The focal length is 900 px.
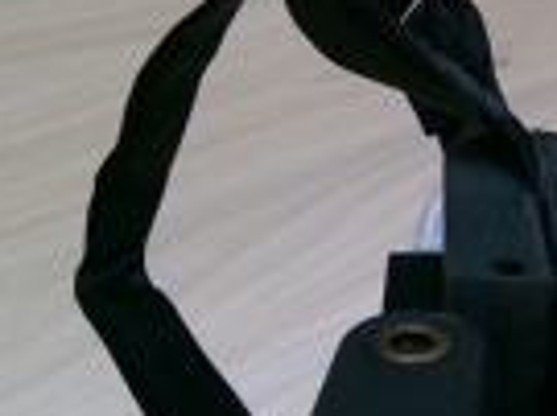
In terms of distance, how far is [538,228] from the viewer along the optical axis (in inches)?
3.68

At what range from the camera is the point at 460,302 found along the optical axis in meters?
0.085

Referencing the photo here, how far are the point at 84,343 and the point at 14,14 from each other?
7.02 inches

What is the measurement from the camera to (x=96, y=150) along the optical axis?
1.242 ft

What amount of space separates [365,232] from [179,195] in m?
0.073

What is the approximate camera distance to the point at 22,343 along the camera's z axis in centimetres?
32.1

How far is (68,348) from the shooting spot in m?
0.320

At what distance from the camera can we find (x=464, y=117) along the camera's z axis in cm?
12.1

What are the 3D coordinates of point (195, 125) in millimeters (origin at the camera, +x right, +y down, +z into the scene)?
(-32, -34, 389)

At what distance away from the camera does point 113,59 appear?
413 mm

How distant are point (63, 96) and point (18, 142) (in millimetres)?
29

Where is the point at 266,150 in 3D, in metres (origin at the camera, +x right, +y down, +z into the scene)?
(-0.003, -0.024, 0.381)

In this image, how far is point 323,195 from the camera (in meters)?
0.365

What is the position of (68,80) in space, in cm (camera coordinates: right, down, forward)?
(-8.5, -5.4, 40.3)

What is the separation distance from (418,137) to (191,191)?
0.099m

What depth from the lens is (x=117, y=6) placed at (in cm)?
43.6
